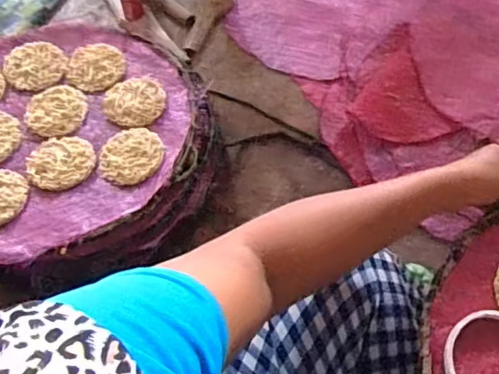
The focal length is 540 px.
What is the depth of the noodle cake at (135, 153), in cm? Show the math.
Opposite edges: (98, 157), (164, 157)
True size ≈ 8.3 cm
Apparent size = 164 - 98 = 66 px
Depth = focal length * true size / apparent size = 540 * 8.3 / 66 = 67.9 cm
